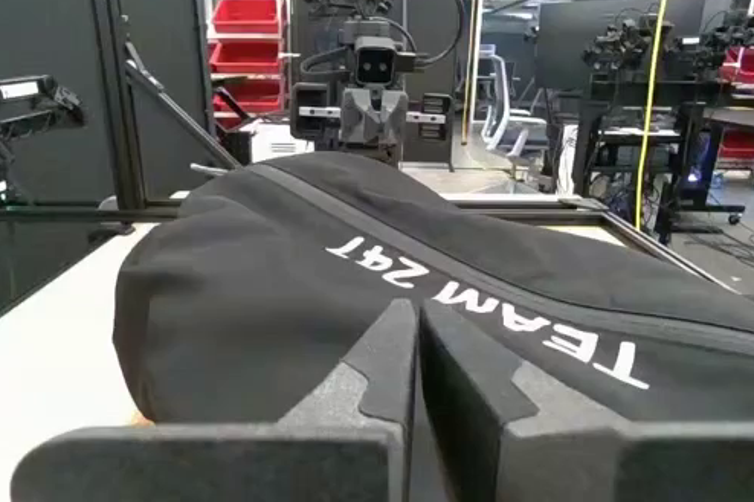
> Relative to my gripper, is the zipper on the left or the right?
Right
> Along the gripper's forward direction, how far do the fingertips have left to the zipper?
~5.0 inches
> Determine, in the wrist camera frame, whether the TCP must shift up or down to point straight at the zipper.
Down
